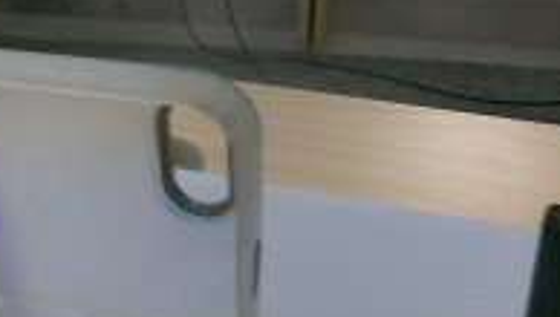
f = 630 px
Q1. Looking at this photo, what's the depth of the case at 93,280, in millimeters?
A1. 150 millimeters

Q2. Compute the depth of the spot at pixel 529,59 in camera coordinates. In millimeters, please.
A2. 1611 millimeters

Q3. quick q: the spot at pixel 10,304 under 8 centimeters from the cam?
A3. no

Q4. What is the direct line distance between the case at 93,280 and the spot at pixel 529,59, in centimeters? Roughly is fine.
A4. 162 centimeters

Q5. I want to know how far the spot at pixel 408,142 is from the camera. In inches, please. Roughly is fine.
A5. 14 inches

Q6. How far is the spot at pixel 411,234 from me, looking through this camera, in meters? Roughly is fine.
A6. 0.28 meters

